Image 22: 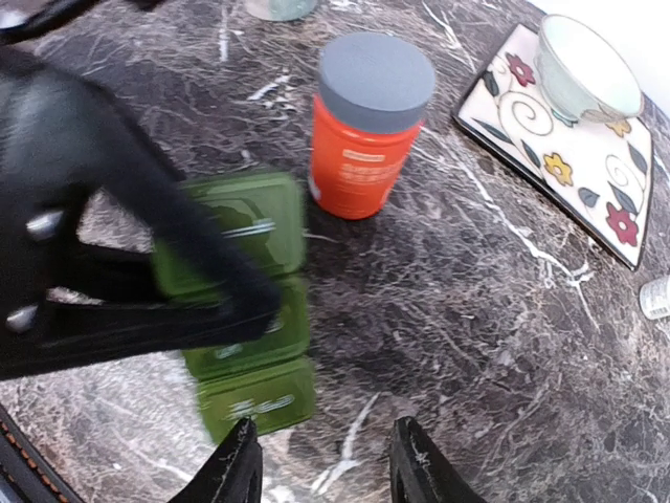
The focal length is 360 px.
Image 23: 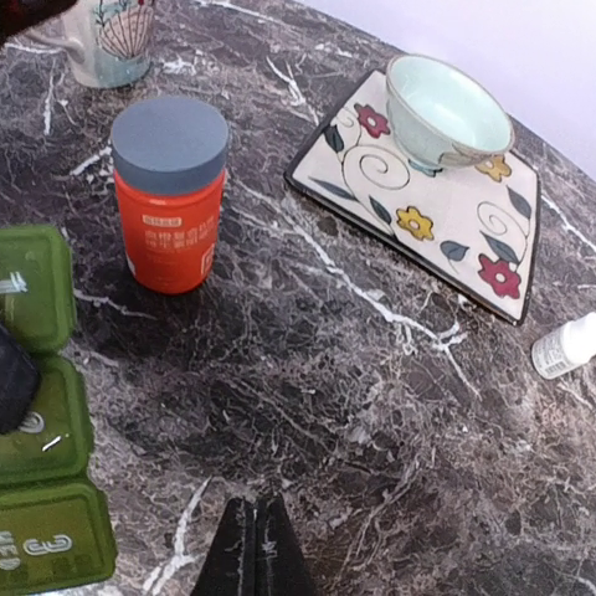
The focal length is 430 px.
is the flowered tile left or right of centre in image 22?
right
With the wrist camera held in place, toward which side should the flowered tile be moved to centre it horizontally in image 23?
left
